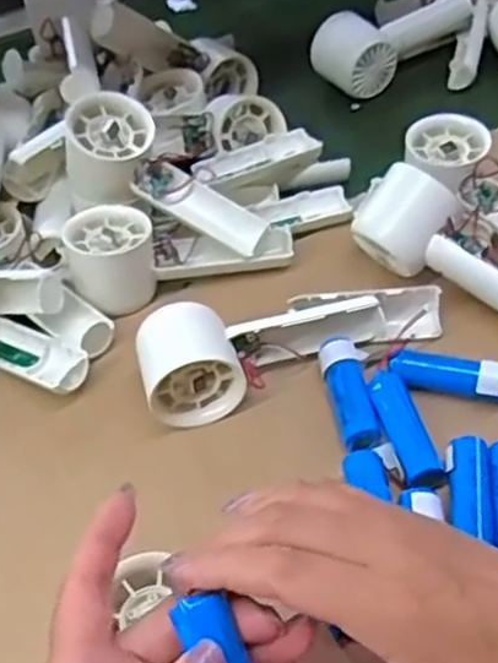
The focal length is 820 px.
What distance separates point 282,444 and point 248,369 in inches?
1.94

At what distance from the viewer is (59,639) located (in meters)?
0.293

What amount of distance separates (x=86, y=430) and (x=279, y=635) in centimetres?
23.9

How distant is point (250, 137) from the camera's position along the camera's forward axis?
638mm

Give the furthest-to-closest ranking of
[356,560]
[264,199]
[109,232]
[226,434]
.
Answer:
[264,199]
[109,232]
[226,434]
[356,560]

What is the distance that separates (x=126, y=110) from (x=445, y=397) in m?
0.285

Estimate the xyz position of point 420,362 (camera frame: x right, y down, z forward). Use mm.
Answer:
(103, 19, 489)

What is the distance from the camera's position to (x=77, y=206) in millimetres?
592

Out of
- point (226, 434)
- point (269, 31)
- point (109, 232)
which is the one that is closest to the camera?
point (226, 434)

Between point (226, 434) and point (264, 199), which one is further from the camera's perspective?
point (264, 199)

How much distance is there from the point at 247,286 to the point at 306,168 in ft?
0.381

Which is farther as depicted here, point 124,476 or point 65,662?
point 124,476

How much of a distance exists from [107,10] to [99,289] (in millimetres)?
232

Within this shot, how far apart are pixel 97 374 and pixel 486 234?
0.276 m

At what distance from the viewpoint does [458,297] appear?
1.742 feet

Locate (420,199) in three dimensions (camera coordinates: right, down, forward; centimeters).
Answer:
(10.9, -8.3, 52.6)

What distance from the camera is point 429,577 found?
0.917 feet

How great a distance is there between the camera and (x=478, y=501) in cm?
42.2

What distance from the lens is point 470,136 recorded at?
1.899ft

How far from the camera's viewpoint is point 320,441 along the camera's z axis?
0.471 meters

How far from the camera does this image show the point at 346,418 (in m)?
0.470

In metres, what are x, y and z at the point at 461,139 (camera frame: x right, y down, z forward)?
(0.149, -0.133, 0.579)
